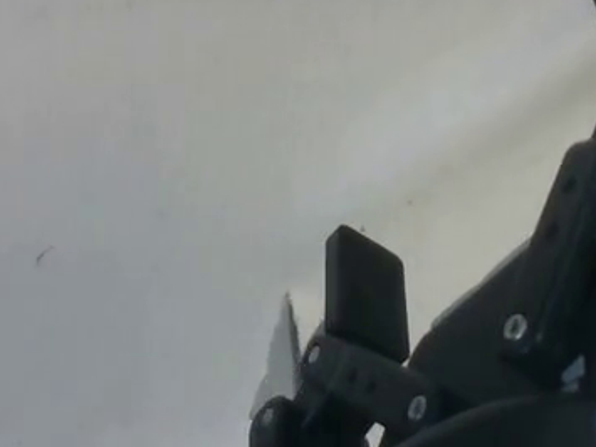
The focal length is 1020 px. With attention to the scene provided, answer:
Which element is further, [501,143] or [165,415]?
[165,415]

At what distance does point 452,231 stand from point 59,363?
27.6 centimetres

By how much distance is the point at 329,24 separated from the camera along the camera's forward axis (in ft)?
1.853

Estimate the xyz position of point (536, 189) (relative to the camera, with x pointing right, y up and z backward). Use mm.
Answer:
(146, 21, -622)

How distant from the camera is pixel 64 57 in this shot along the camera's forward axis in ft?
1.881

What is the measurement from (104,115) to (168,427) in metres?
0.243

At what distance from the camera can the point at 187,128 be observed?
0.597 m

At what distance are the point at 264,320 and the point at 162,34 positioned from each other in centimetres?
20.4

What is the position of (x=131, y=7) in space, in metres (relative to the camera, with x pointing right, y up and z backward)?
(-0.088, 0.115, -0.558)

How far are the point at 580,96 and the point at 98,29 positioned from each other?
0.274 metres

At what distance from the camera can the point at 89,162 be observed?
60.8 centimetres

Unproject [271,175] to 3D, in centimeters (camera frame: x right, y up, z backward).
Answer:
(-1.6, 2.9, -61.4)

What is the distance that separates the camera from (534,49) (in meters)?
0.574

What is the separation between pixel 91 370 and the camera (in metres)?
0.692

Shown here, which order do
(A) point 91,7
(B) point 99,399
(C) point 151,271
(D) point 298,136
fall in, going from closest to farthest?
(A) point 91,7 → (D) point 298,136 → (C) point 151,271 → (B) point 99,399

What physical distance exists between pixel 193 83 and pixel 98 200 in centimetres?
9.8

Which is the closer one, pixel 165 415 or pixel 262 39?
pixel 262 39

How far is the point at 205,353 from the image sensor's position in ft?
2.251

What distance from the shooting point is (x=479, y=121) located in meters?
0.597

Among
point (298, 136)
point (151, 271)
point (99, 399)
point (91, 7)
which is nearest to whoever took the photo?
point (91, 7)

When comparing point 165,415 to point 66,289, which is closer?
point 66,289

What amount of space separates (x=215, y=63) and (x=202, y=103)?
0.085 feet

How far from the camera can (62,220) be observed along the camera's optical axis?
629 mm
